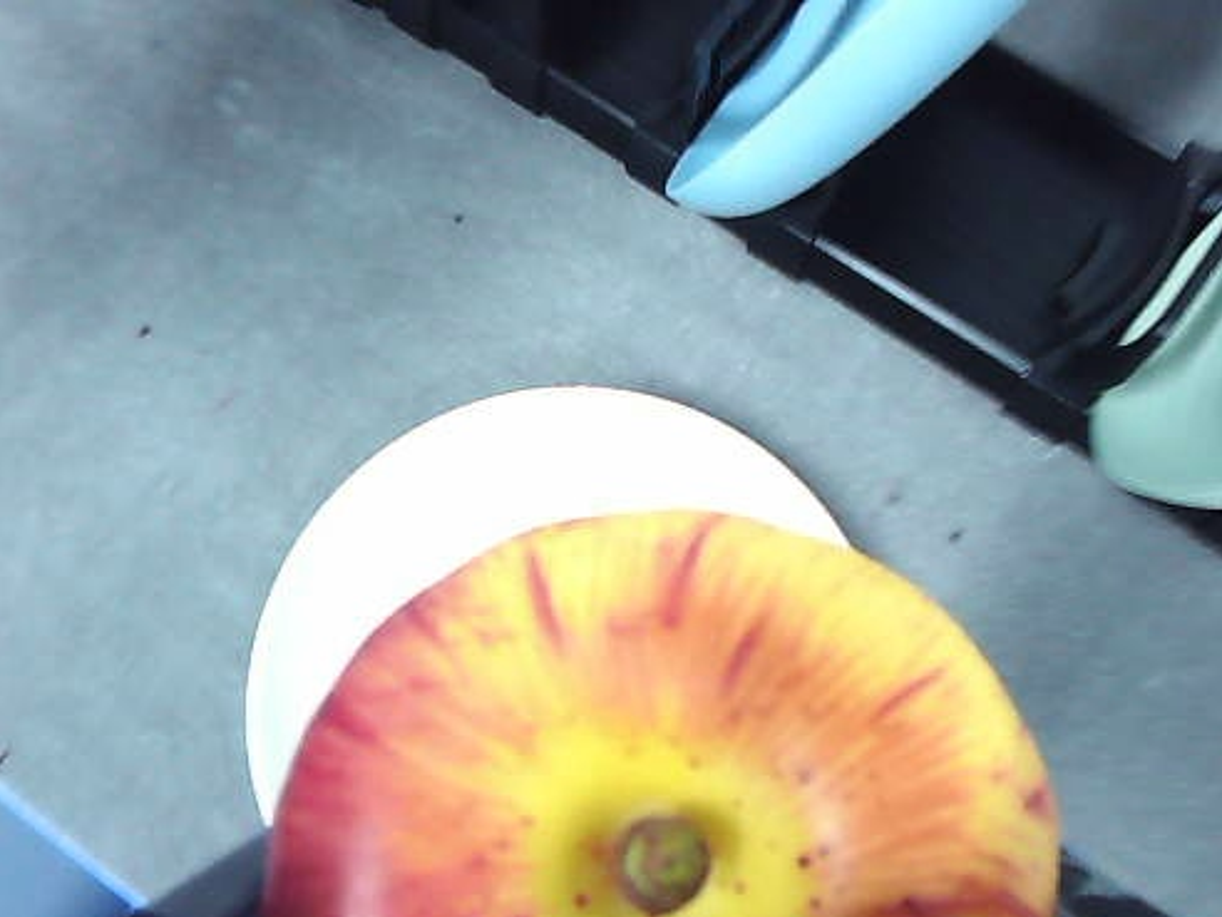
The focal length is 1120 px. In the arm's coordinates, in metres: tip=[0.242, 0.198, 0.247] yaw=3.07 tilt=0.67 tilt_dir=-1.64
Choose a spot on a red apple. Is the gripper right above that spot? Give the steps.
Red apple: at (661, 858)
Going straight down, the gripper lands at: (649, 809)
Gap right in the picture ≈ 0.001 m
Gap up in the picture ≈ -0.009 m
Picture right, in the arm's axes = (cos(yaw), sin(yaw)) = (cos(3.07), sin(3.07)) = (-0.997, 0.072)
Picture up, in the arm's axes = (-sin(yaw), cos(yaw)) = (-0.072, -0.997)
Move = gap right × picture right + gap up × picture up = 0.001 × (-0.997, 0.072) + (-0.009) × (-0.072, -0.997) = (0.000, 0.009) m
Goal = tip + move = (0.242, 0.198) + (0.000, 0.009) = (0.242, 0.207) m
Length of the move = √(0.000² + 0.009²) = 0.009 m
Lined up (within 0.02 m)? 0.009 < 0.02, so yes
